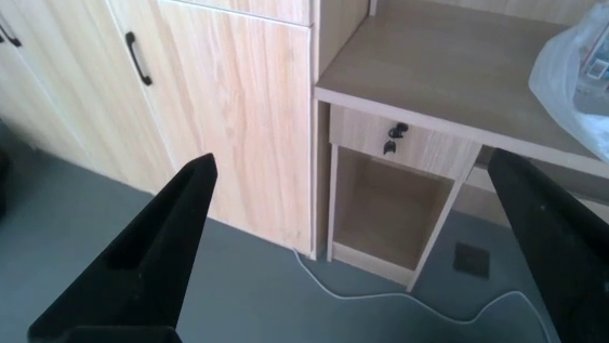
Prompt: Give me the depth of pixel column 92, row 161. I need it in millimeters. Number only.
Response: 1081

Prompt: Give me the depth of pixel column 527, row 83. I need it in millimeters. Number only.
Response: 590

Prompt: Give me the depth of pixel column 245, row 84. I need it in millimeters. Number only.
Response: 640

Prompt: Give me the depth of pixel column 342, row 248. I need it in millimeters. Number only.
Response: 938

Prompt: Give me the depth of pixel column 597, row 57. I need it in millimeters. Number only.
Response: 529

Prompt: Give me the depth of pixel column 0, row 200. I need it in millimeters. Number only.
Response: 1066

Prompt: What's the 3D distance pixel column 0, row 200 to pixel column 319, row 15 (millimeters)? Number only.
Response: 1103

